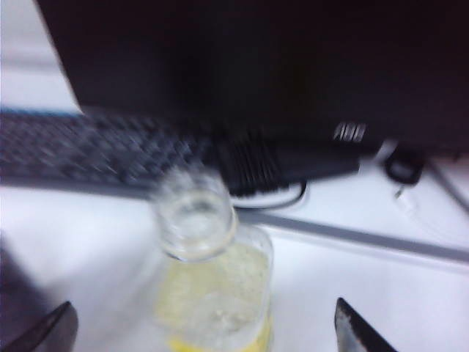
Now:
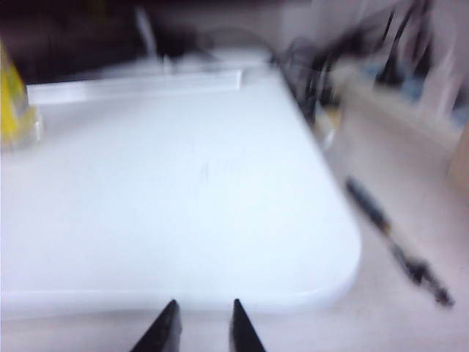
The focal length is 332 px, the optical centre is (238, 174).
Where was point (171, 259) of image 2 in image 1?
out of view
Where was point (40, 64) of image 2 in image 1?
[245, 182]
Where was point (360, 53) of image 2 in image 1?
out of view
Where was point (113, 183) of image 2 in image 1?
out of view
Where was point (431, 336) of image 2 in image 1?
out of view
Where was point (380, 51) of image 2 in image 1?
out of view
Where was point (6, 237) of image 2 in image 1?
out of view
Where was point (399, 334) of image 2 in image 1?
out of view
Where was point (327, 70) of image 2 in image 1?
out of view
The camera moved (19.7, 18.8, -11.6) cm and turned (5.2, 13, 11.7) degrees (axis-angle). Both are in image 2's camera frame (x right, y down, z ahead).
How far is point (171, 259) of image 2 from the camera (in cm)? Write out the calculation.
Match in image 1: out of view, so can't triangulate
Depth ≈ 20.1 cm
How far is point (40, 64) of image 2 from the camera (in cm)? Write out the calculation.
Match in image 1: (245, 182)
Lens distortion: small
With the camera's turn undone = (245, 182) rotated by (-5.2, -13, -11.7) degrees = (174, 219)
Disparity in y = 219 − 64 = 155 px
Pixels from centre = 219 − 174 = 45 px
Depth = (focal length × move down − pixels from centre × move ahead) ÷ disparity = (332 × 18.8 − 45 × (-11.6)) ÷ 155 = (6241.6 − (-522)) ÷ 155 = 6763.6 ÷ 155 = 43.6 cm
